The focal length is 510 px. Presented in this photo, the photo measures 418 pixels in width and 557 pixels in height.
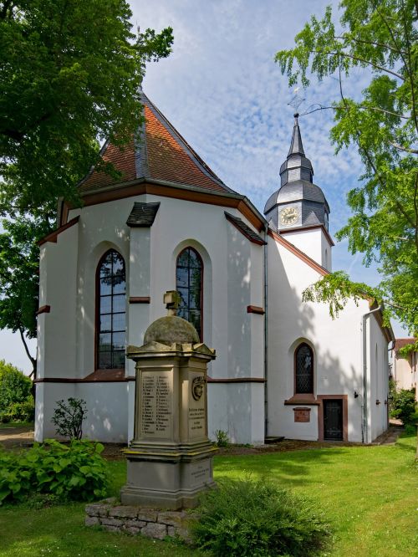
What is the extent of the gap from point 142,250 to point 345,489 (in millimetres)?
8107

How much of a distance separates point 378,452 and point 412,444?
3.10 m

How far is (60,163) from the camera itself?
14289 millimetres

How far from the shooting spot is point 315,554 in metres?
5.42

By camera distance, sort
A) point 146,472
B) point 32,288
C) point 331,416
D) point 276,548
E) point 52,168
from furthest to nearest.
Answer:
point 32,288, point 331,416, point 52,168, point 146,472, point 276,548

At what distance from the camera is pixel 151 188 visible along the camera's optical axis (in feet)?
49.3

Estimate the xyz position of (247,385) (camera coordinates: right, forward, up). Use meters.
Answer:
(1.11, 14.69, -3.05)

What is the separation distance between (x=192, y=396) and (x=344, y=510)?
8.42 feet

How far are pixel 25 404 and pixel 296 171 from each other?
20926 mm

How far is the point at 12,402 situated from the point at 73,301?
38.9 ft

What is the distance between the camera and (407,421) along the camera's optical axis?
83.1ft

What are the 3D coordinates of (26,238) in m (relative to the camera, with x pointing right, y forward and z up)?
(-7.86, 22.06, 1.71)

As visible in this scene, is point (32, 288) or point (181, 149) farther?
point (32, 288)

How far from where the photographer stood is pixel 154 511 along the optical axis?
20.3 feet

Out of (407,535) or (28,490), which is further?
(28,490)

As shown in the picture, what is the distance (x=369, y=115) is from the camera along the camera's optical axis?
1083 centimetres

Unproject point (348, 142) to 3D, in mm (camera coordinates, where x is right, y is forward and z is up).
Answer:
(3036, 11180, 2963)

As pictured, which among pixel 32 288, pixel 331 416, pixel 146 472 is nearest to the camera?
pixel 146 472

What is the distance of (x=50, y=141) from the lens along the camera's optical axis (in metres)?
13.4

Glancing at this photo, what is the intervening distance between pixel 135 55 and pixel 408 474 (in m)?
11.4

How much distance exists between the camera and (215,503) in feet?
19.3

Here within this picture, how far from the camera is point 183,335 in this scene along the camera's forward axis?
6.98m

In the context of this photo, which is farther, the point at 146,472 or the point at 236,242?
the point at 236,242
